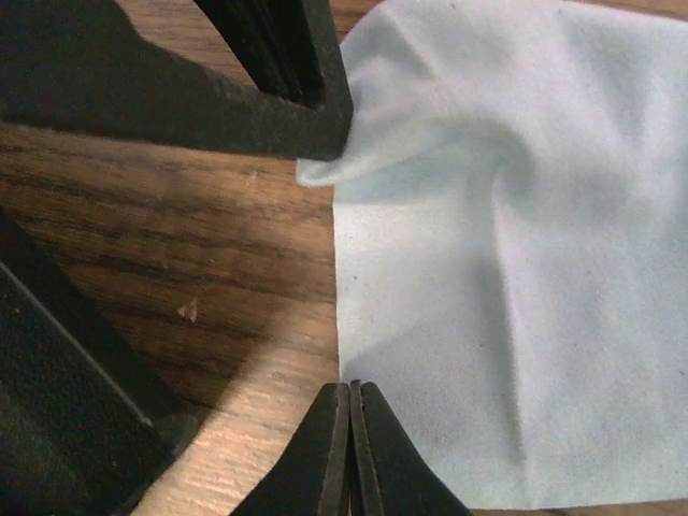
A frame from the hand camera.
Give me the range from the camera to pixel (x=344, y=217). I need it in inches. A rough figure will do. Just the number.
4

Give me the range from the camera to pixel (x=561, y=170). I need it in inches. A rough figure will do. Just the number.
4

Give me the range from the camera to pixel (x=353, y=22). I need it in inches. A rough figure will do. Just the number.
4

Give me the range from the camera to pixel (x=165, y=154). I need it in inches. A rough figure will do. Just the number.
4

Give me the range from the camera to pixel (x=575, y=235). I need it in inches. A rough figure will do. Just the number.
4

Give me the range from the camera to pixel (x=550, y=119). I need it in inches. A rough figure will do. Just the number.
4

